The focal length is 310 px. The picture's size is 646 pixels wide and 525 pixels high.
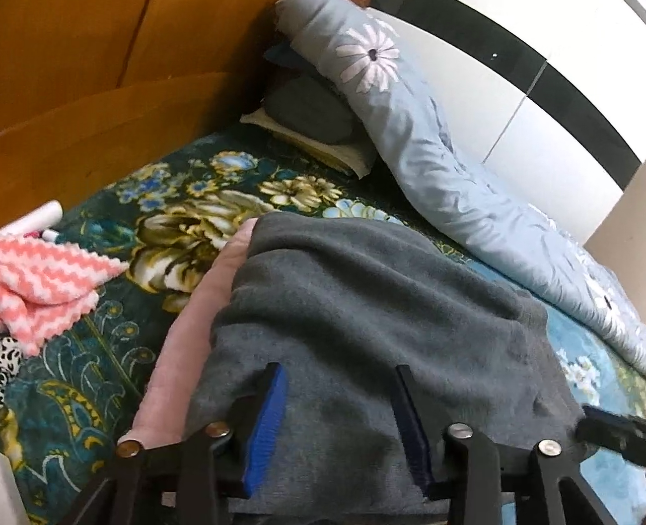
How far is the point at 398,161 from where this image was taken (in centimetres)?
49.4

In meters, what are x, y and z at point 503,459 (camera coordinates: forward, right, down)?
(0.058, 0.047, 0.050)

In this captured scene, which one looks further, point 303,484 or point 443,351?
point 443,351

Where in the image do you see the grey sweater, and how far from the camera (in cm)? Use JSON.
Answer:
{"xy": [370, 318], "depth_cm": 13.5}

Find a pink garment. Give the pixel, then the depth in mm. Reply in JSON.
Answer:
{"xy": [198, 318], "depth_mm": 158}

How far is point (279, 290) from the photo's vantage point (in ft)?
0.417

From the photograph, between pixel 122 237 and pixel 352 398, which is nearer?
pixel 352 398

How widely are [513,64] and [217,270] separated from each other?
191.0 centimetres

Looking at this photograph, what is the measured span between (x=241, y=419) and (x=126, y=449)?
0.035m

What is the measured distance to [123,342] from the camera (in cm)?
18.3

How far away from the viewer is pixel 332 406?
11.0cm

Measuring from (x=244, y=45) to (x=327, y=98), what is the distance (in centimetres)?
17.5

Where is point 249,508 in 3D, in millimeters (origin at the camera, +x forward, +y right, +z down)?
(75, -25, 79)

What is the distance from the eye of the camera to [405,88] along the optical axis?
476 millimetres

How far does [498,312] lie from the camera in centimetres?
16.3

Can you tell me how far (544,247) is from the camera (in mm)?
677

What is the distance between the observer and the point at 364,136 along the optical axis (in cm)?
52.8

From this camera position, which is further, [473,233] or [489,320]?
[473,233]

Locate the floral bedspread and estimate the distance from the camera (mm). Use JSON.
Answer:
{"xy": [93, 357], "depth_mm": 162}

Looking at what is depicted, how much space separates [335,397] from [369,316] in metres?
0.040
